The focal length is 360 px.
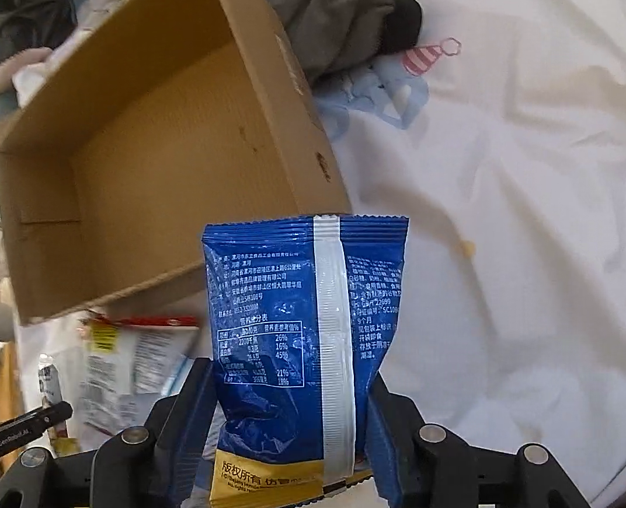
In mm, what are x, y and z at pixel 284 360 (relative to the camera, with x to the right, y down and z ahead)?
(-8, 30, 99)

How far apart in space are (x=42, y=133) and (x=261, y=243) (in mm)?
306

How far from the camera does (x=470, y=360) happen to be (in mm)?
171

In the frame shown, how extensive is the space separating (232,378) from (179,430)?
0.094 ft

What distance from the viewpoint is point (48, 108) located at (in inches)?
8.97

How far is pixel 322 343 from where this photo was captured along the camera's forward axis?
99 mm

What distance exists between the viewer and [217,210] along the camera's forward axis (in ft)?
0.876

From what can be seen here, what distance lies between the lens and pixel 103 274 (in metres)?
0.317

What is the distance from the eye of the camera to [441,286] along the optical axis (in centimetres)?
18.9

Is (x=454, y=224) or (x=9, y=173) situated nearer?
(x=454, y=224)

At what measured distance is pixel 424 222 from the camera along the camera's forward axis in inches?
7.95

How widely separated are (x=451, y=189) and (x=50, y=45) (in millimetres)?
864

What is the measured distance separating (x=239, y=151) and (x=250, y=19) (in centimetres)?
10.8

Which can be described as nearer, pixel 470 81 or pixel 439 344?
pixel 439 344

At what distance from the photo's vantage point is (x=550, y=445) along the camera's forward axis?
0.437 ft

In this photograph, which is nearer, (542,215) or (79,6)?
(542,215)

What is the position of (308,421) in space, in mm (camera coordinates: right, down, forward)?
(-1, 49, 97)

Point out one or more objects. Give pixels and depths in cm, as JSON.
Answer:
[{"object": "cardboard box", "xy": [159, 144], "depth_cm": 28.4}, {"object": "chip bag", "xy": [299, 354], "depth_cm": 9.8}, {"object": "bed", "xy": [562, 179], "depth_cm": 16.7}]
